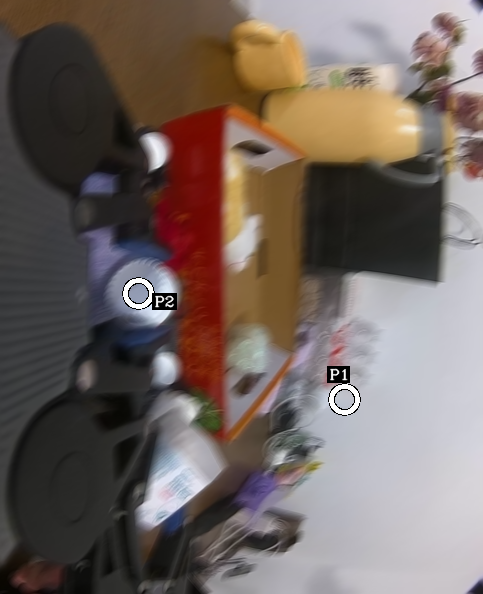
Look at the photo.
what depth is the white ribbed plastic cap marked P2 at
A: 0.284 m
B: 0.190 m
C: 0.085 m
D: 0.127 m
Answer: D: 0.127 m
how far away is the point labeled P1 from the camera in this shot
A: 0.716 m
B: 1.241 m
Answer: A: 0.716 m
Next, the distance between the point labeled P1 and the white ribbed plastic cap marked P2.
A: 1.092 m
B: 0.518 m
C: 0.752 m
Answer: C: 0.752 m
